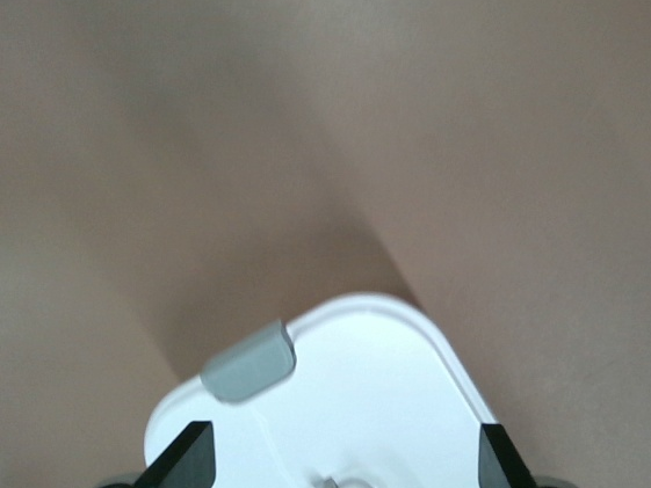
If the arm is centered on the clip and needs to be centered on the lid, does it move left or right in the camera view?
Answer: right
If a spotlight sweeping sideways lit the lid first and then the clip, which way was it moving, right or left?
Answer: left
